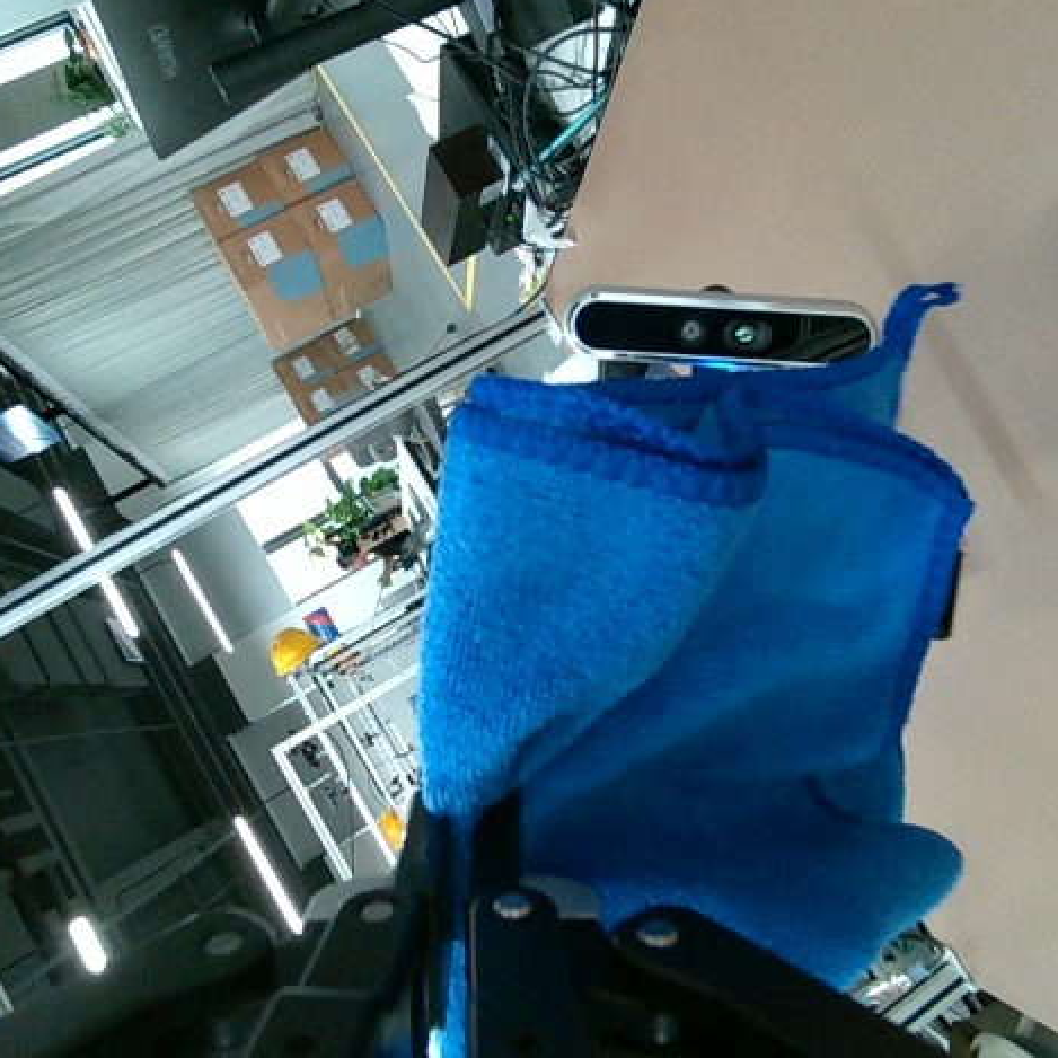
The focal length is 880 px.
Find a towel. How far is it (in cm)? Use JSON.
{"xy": [691, 585], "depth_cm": 14.0}
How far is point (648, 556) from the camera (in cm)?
14.0
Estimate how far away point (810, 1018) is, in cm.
9.2
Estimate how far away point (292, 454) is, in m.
1.318
